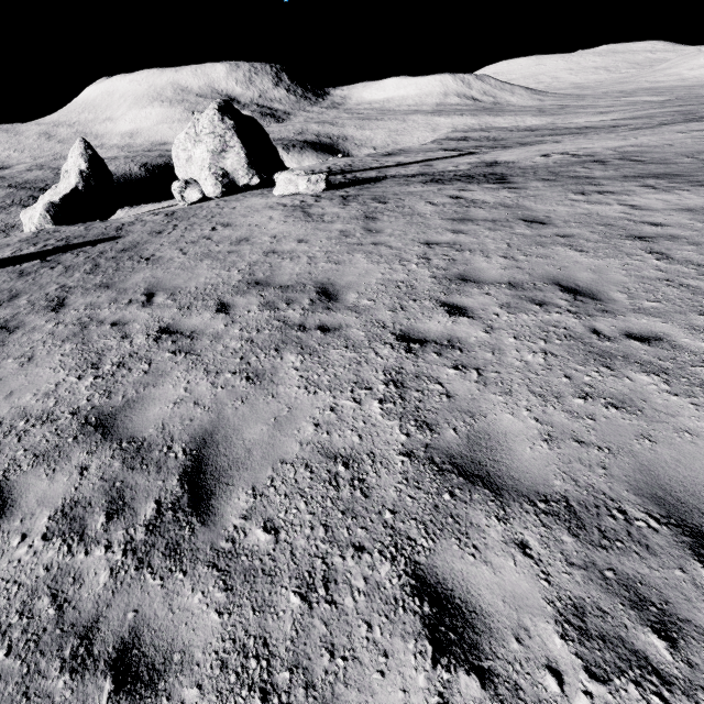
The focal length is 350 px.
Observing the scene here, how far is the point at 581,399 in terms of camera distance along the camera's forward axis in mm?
3635

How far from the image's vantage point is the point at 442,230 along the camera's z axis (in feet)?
29.1

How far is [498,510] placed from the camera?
278 cm

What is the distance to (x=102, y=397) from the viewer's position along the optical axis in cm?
459

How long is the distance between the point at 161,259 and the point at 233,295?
183 inches

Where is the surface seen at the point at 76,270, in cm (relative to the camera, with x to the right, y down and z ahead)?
(-797, -237, 1019)

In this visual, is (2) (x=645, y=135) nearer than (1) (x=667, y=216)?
No

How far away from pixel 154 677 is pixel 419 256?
7.20 metres

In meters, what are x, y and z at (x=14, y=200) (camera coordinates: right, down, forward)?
(-74.59, -33.46, 77.88)

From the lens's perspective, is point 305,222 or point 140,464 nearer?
point 140,464

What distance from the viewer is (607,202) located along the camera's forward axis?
9.27 m

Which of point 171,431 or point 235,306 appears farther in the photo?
point 235,306

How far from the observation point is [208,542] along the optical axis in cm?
283

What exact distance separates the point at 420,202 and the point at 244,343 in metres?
9.24

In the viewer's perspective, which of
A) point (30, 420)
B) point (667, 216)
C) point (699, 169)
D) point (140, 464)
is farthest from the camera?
point (699, 169)

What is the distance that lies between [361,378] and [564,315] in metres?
3.09

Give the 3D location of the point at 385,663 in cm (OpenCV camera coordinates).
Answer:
(20, 186, 210)

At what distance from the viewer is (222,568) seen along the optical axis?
8.72 ft

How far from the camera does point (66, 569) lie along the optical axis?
2775mm

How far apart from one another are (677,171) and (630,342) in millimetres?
10871

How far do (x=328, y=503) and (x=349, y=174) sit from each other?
28014mm

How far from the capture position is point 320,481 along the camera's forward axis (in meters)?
3.19

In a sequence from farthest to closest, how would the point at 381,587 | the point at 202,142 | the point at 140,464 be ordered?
the point at 202,142 → the point at 140,464 → the point at 381,587
